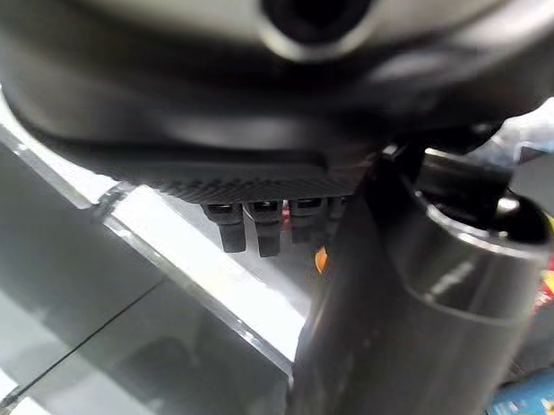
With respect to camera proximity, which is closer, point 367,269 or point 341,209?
point 367,269

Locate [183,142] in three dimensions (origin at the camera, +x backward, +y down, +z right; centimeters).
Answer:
(-6.1, -1.4, -2.0)

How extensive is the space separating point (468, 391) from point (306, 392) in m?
0.04

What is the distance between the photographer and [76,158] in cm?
6.6

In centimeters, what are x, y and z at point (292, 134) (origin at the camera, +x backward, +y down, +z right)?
(-5.8, -1.6, 0.3)

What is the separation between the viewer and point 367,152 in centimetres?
6.4

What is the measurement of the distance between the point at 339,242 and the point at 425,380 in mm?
36

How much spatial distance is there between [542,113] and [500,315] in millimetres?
57

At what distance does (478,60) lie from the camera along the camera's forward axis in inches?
1.81

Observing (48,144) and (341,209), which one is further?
(341,209)

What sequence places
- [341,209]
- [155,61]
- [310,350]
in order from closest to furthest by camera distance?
1. [155,61]
2. [310,350]
3. [341,209]

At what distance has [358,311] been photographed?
6.4cm

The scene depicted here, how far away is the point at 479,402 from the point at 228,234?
0.12 meters

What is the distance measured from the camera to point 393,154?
0.209 ft

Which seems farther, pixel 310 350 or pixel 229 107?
pixel 310 350

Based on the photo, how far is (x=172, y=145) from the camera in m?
0.06

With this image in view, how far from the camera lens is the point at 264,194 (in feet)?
0.30

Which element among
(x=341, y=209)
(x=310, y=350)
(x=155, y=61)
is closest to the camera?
(x=155, y=61)

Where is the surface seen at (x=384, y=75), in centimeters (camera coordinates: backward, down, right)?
(-4.9, -2.3, 1.9)

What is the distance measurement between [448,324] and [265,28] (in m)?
0.06

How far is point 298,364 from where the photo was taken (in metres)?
0.09

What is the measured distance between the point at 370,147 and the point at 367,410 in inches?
2.56

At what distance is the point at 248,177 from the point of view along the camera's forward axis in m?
0.07
